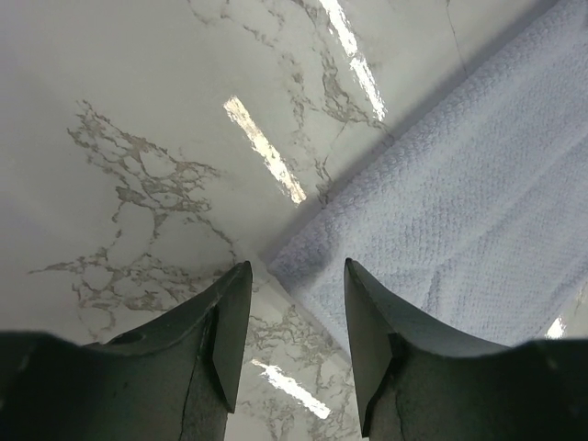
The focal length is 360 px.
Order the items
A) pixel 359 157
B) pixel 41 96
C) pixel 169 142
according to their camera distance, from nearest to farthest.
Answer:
pixel 41 96 < pixel 169 142 < pixel 359 157

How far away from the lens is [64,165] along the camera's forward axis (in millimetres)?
111

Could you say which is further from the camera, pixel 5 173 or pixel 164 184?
pixel 164 184

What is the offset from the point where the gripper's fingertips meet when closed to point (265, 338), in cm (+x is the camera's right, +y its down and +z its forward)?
(-1.4, 3.6, 2.0)

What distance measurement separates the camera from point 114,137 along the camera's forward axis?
0.115 meters

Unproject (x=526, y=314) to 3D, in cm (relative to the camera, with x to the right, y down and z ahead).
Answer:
(18.1, 7.4, 28.4)

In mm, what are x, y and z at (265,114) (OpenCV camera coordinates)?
(-13, -41, 137)

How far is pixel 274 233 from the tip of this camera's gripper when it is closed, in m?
0.017

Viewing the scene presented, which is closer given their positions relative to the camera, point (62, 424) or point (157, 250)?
point (62, 424)

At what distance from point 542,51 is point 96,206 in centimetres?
22.6

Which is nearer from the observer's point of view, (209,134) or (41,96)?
(41,96)

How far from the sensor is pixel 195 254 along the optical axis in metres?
0.140

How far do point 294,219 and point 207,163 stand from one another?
0.045 metres

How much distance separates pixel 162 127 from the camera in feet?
0.397

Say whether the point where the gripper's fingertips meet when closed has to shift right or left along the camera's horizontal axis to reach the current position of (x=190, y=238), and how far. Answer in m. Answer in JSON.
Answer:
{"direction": "left", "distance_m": 0.040}

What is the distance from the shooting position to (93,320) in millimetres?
128

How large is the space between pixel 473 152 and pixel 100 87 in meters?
0.179

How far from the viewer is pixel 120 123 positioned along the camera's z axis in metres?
0.115

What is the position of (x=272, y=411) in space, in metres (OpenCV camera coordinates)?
(-0.014, 0.098, 0.185)

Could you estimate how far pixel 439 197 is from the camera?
0.631 feet

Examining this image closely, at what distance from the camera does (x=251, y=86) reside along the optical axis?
13.2 centimetres

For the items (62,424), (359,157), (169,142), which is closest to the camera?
(62,424)

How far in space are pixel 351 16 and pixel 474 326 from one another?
0.696ft

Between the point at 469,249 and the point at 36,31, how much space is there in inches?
8.73

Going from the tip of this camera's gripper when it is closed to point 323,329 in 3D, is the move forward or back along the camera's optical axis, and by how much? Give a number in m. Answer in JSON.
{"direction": "forward", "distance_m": 0.036}

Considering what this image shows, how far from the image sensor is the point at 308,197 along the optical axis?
15.8 cm

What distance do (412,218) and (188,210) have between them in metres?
0.112
